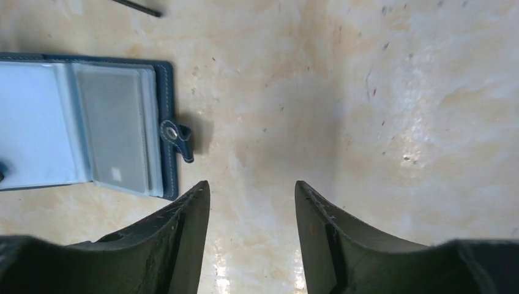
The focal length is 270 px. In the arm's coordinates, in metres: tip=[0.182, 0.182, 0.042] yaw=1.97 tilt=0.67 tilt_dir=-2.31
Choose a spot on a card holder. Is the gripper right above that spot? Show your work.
Card holder: pixel (92, 101)
Where the gripper would land: (268, 167)
Error right in the image: about -0.129 m
Error up in the image: about 0.041 m
Image right, in the arm's axes = (cos(yaw), sin(yaw)) = (cos(1.97), sin(1.97)) = (-0.389, 0.921)
Image up, in the arm's axes = (-sin(yaw), cos(yaw)) = (-0.921, -0.389)
Move = error right * image right + error up * image up = -0.129 * (-0.389, 0.921) + 0.041 * (-0.921, -0.389) = (0.012, -0.135) m
Goal = tip + move = (0.182, 0.182) + (0.012, -0.135) = (0.194, 0.047) m
Length of the move = sqrt(0.012^2 + (-0.135)^2) = 0.136 m
Lined up (within 0.02 m)? 0.136 >= 0.02, so no
